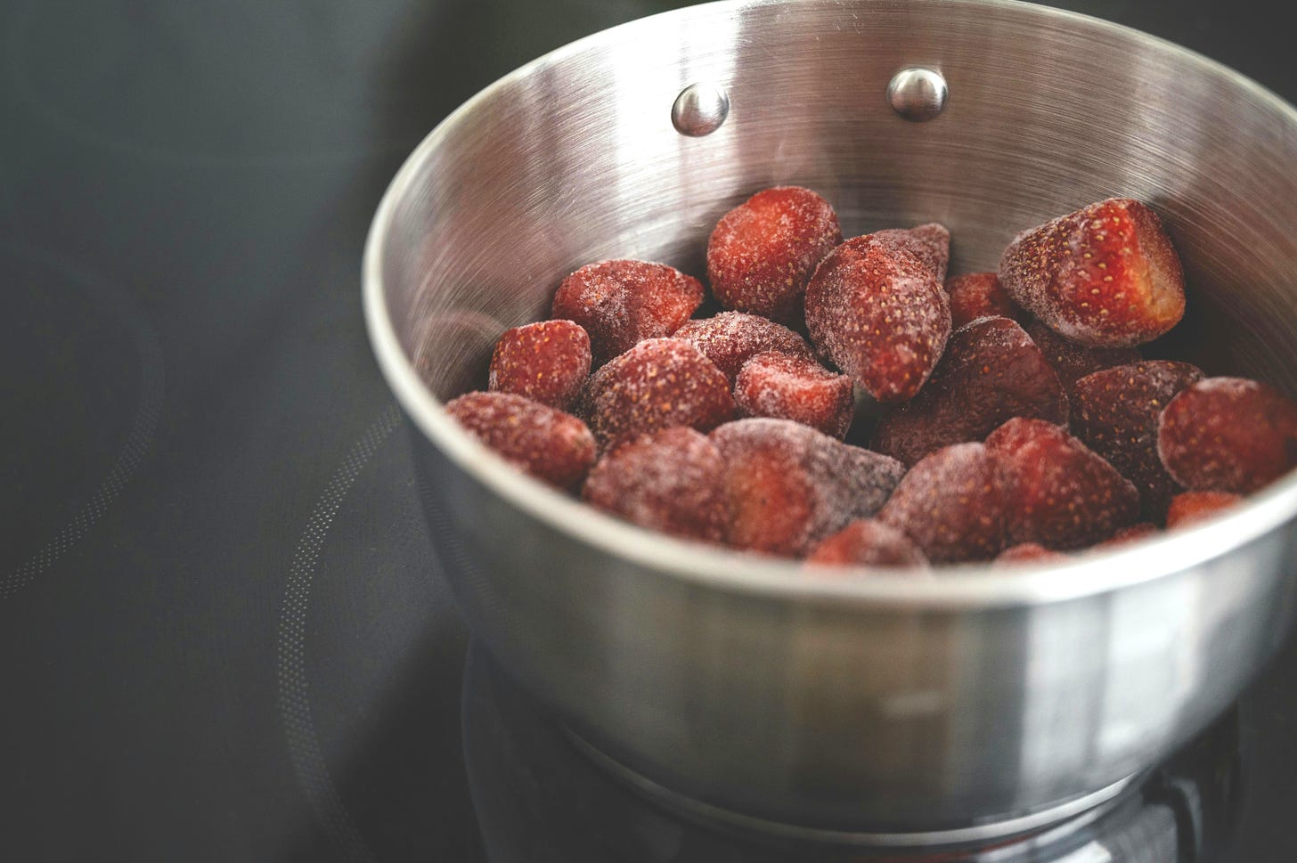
The span of the frozen strawberry at [796, 484] from edge to edge is 3 centimetres.
The real-world length of the dark red strawberry at [974, 392] comes to approximately 4 centimetres.
The photo places the dark red strawberry at [974, 392] at a depth of 34 centimetres.
